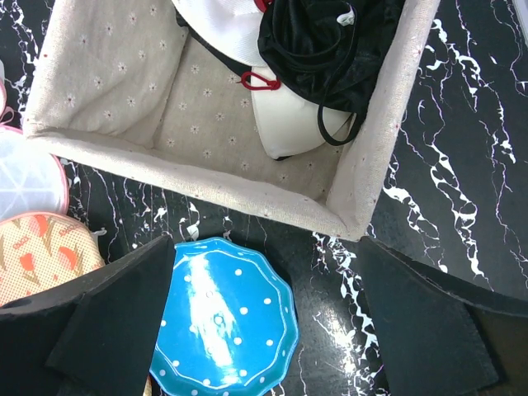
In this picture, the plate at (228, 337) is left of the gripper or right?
It's left for the plate at (228, 337).
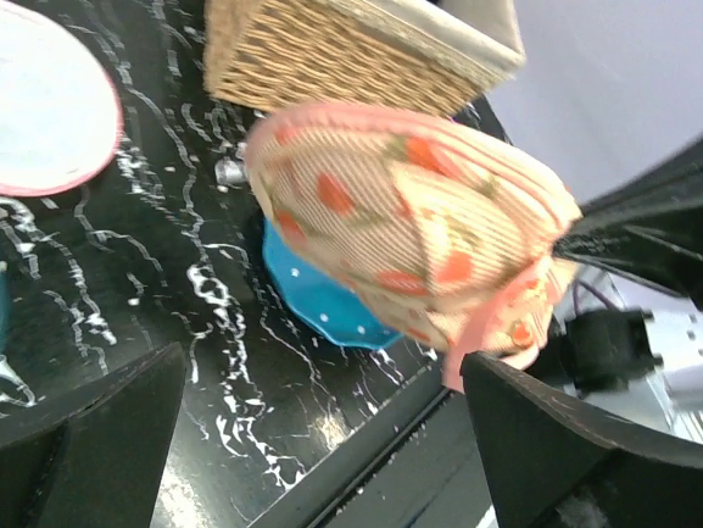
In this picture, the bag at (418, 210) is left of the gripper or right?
It's right for the bag at (418, 210).
